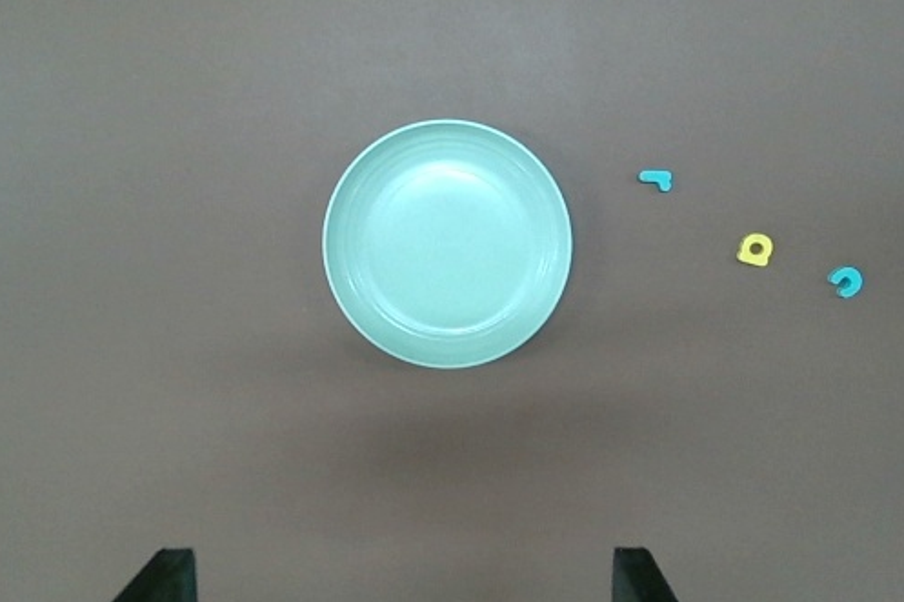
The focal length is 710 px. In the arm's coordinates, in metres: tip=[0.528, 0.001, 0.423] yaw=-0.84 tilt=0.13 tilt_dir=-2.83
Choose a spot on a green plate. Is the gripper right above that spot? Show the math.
Green plate: pixel (448, 242)
Going straight down, the gripper lands at: (466, 266)
Error right in the picture ~ -0.014 m
Error up in the picture ~ 0.019 m
Picture right, in the arm's axes = (cos(yaw), sin(yaw)) = (cos(-0.84), sin(-0.84)) = (0.667, -0.745)
Picture up, in the arm's axes = (-sin(yaw), cos(yaw)) = (0.745, 0.667)
Move = error right * picture right + error up * picture up = -0.014 * (0.667, -0.745) + 0.019 * (0.745, 0.667) = (0.005, 0.023) m
New position = tip + move = (0.528, 0.001) + (0.005, 0.023) = (0.533, 0.024) m
Distance to move = sqrt(0.005**2 + 0.023**2) = 0.024 m
Lined up (within 0.02 m)? 0.024 >= 0.02, so no
